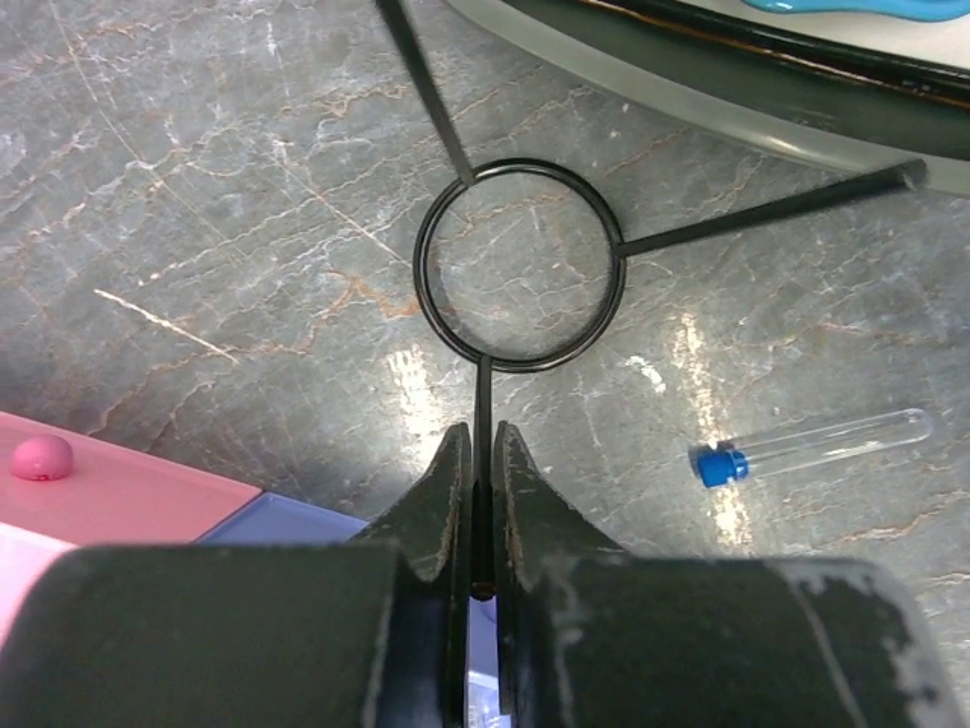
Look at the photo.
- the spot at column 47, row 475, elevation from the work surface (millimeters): 41
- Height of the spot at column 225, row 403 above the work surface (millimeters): 0
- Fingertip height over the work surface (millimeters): 95
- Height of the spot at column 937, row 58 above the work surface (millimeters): 34
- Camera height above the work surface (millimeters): 239
